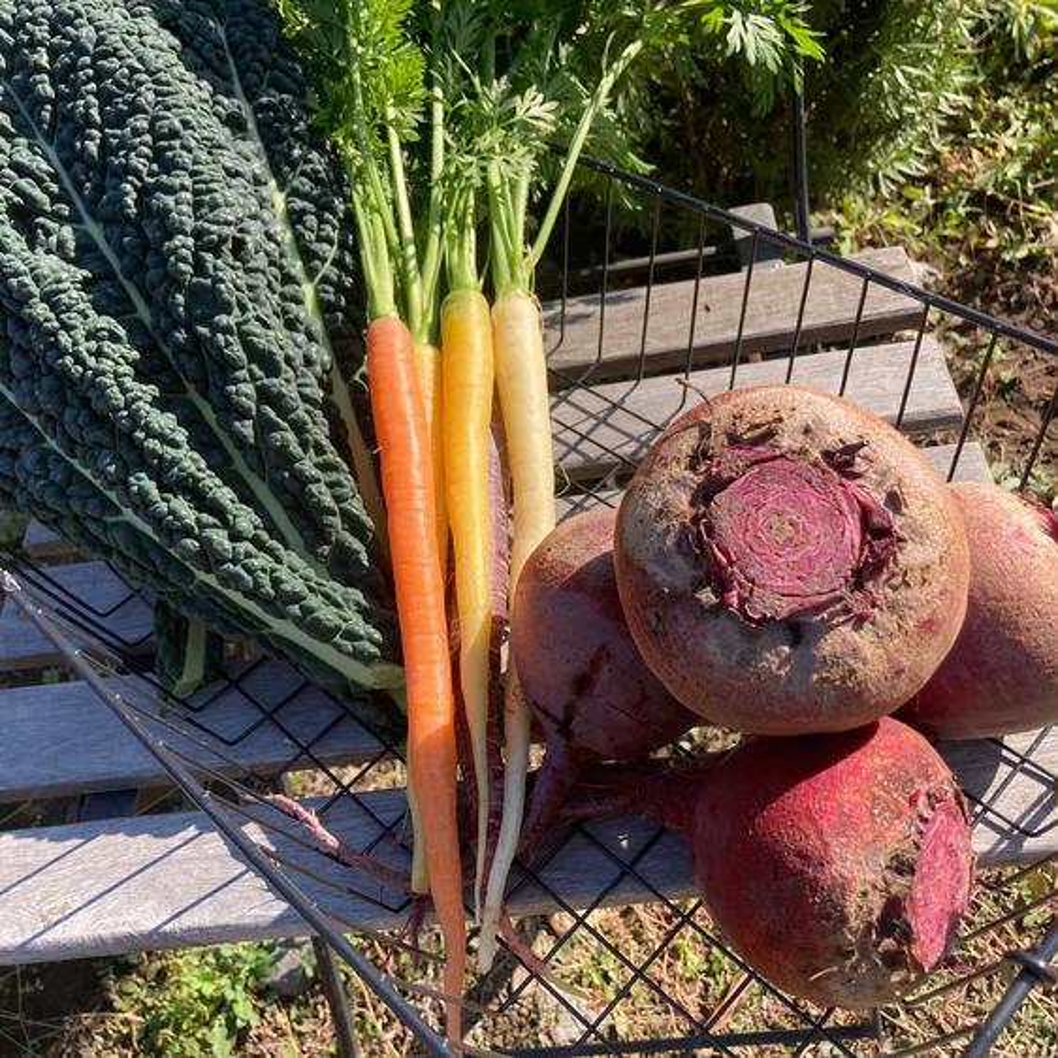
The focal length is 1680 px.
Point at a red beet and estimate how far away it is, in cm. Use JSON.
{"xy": [823, 857], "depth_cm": 46.0}
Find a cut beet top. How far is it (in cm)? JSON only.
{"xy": [791, 563], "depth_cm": 44.0}
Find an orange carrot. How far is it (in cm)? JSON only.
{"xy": [418, 631], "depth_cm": 52.9}
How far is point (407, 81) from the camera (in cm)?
57.7
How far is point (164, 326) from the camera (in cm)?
52.4
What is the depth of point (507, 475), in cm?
58.7
